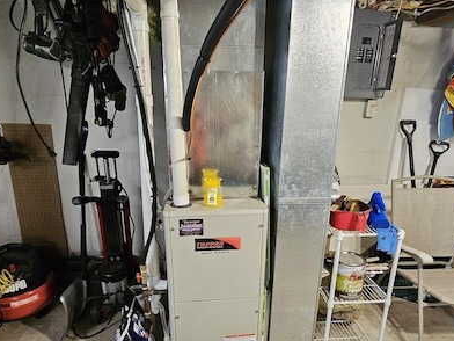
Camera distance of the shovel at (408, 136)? 215.9 centimetres, roughly.
